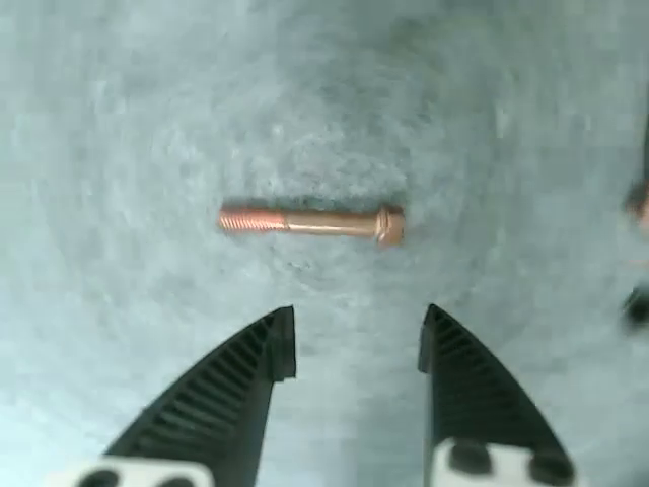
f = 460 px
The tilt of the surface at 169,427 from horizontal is 85 deg.
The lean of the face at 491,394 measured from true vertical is 6 deg.
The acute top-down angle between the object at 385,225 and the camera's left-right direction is 7 deg.
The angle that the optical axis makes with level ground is 66 deg.
